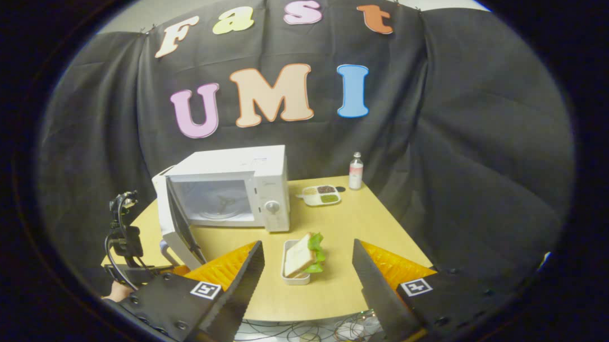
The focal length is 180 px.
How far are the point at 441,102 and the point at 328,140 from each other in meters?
0.641

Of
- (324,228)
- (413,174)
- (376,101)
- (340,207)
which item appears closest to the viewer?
(324,228)

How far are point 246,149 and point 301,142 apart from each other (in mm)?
277

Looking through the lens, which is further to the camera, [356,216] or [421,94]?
[421,94]

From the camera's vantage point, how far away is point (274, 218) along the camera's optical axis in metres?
0.535

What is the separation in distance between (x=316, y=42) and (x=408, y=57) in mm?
488

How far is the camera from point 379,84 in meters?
0.744

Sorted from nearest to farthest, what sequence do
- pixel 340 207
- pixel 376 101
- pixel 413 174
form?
1. pixel 340 207
2. pixel 376 101
3. pixel 413 174

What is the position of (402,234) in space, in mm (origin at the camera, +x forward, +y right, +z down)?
(496, 324, 238)

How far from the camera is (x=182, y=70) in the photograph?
0.605 metres

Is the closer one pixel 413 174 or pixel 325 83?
pixel 325 83

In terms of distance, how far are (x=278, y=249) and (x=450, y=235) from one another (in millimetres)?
844

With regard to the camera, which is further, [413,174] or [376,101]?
[413,174]

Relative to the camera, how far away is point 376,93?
765 mm

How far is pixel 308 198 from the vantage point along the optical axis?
2.500 feet

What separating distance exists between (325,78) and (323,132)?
301 millimetres

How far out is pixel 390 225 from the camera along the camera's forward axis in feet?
1.803

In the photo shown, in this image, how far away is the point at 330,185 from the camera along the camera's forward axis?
2.805 feet

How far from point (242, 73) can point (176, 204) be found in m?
0.677

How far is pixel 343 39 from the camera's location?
0.624 m

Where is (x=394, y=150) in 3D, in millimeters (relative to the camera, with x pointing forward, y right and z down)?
(922, 513, -131)

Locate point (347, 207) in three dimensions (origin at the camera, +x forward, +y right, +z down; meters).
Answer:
(0.694, 0.173, 0.165)

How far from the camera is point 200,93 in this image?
2.239 ft
